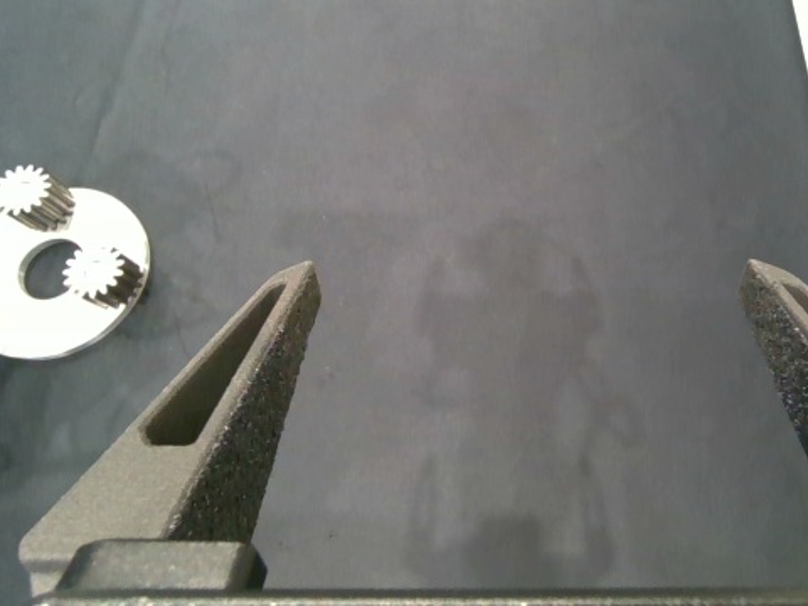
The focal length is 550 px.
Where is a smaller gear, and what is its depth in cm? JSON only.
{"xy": [31, 196], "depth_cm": 40.0}
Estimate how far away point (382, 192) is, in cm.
44.2
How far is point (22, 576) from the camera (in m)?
0.347
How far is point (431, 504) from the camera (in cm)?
36.4
